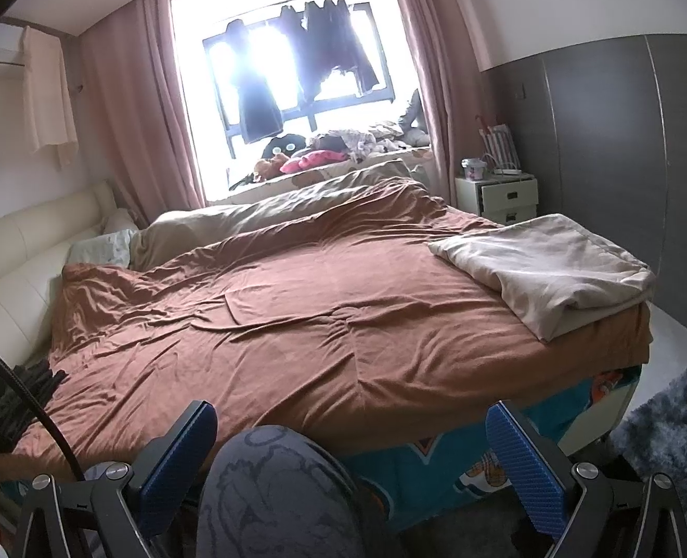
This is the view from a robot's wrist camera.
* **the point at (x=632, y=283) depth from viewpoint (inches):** 15.0
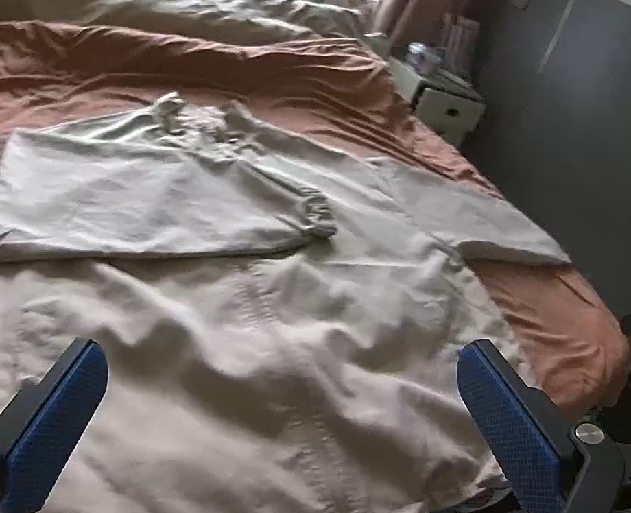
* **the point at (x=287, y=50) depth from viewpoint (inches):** 36.5
